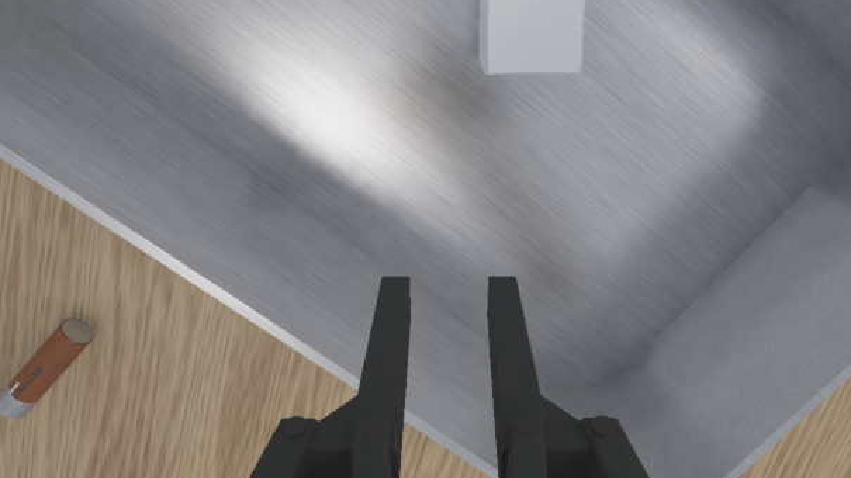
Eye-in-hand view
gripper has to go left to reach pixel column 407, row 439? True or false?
True.
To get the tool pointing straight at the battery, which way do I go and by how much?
Left by 16.9 cm, down by 9.7 cm.
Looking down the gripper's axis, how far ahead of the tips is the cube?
8.3 cm.
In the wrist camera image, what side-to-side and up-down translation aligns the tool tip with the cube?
Right by 2.8 cm, up by 4.9 cm.
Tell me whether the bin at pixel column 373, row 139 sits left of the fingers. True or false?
True.
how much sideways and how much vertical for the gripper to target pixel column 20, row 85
Left by 13.6 cm, up by 3.4 cm.
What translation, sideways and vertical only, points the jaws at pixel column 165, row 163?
Left by 9.8 cm, up by 0.2 cm.
